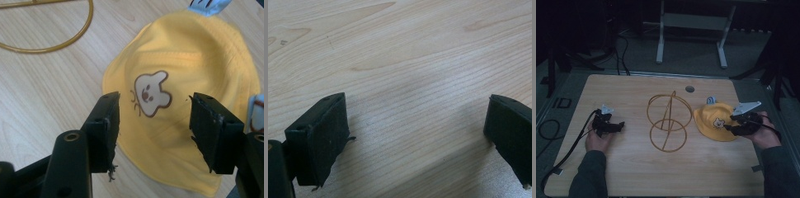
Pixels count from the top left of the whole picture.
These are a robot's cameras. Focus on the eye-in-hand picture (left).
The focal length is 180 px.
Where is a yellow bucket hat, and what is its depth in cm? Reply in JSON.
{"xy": [193, 81], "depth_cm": 15.5}
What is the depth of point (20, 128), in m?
0.204
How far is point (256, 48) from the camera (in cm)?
32.4
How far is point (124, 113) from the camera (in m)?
0.216
